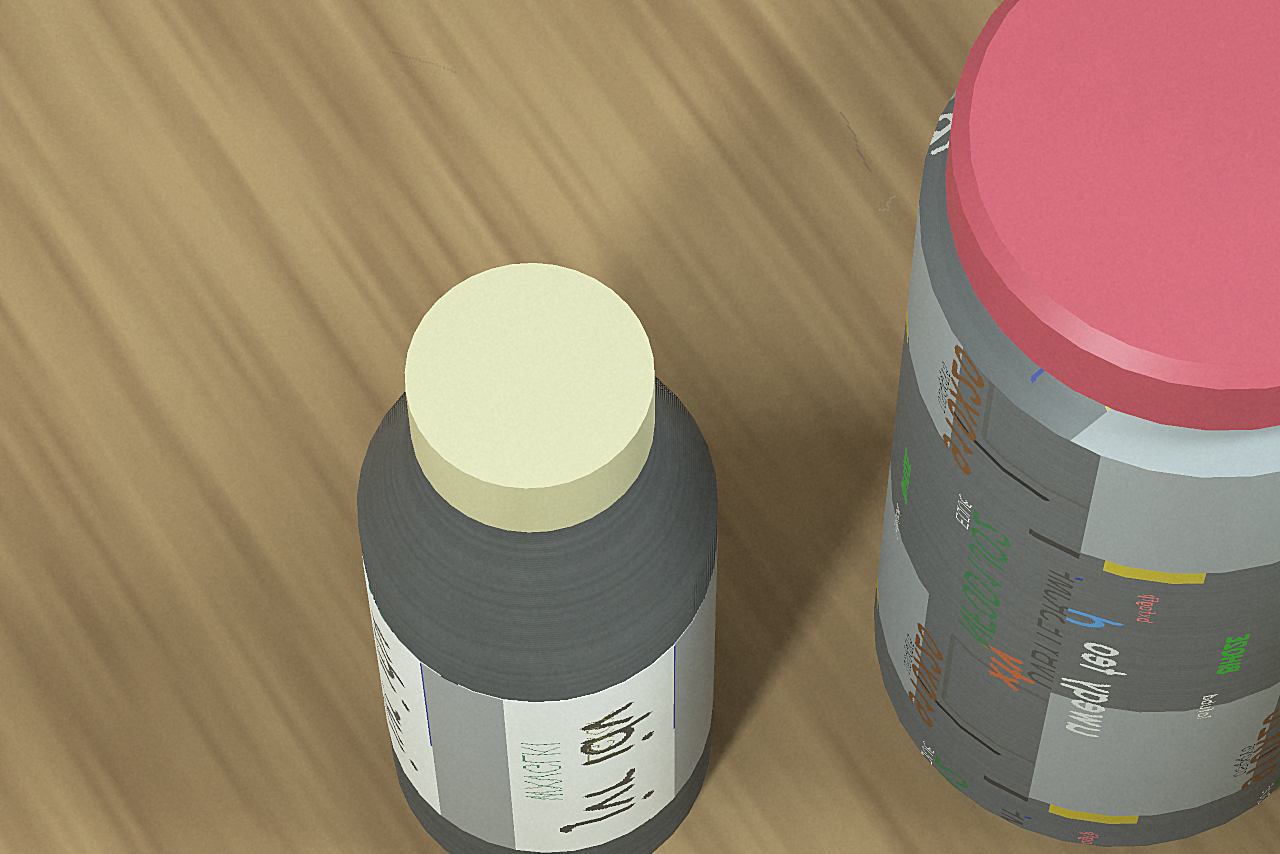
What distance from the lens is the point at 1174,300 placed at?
20.04 inches

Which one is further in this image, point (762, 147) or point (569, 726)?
point (762, 147)

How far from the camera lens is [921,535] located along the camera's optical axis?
0.586 metres

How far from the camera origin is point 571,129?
2.271 ft

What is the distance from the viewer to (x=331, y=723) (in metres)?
0.651

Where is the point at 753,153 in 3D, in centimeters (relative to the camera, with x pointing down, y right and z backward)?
(-4.2, 1.7, -69.0)

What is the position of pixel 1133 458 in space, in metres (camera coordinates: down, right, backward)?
(0.004, 0.057, -0.522)

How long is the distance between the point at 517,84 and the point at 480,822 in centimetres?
13.0

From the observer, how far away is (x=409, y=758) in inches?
24.47

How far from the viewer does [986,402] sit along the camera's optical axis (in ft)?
1.748

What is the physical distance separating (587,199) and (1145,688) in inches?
5.73

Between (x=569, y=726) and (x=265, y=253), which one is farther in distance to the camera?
(x=265, y=253)

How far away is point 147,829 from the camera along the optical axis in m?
0.644

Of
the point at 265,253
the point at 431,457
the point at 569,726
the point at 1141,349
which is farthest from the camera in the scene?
the point at 265,253

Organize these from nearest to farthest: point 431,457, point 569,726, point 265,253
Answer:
point 431,457 < point 569,726 < point 265,253

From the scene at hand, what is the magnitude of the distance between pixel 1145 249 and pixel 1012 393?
26 millimetres

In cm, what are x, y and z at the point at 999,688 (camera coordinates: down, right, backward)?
(3.5, 4.8, -59.9)

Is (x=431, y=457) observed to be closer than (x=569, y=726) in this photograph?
Yes

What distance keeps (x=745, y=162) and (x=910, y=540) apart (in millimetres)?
112

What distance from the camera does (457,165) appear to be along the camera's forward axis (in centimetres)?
69.0

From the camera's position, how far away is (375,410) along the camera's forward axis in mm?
672

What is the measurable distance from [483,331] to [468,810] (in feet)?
0.326

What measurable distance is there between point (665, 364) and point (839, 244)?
0.109 feet
